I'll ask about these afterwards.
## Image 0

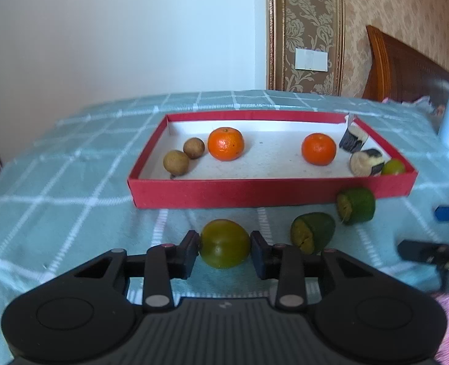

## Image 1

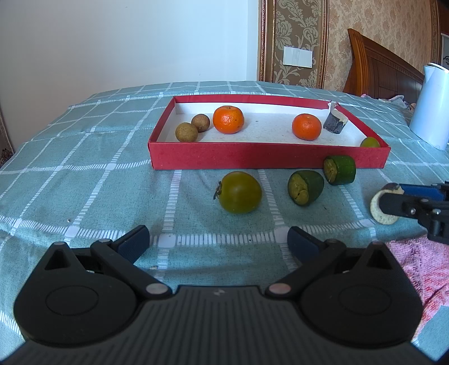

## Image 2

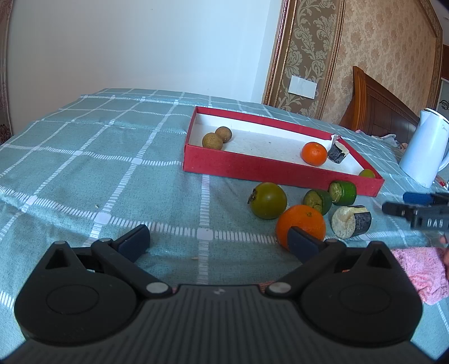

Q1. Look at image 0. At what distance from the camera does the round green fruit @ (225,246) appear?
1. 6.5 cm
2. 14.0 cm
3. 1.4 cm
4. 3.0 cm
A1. 2.

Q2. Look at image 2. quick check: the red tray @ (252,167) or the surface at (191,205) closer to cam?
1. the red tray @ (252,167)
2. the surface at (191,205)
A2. 2.

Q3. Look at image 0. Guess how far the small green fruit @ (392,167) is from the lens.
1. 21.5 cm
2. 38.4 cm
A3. 1.

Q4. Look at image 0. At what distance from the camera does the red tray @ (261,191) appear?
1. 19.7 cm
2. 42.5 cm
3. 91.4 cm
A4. 1.

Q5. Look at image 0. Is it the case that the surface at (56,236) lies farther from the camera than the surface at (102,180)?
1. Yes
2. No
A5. 2.

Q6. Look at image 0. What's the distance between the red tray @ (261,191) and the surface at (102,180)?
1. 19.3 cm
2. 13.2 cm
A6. 1.

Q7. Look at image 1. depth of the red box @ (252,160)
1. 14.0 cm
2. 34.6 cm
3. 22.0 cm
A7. 3.

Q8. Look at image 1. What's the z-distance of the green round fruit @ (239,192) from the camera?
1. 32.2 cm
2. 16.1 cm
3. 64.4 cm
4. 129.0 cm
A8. 2.

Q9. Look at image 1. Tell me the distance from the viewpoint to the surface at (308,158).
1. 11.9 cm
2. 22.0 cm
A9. 2.

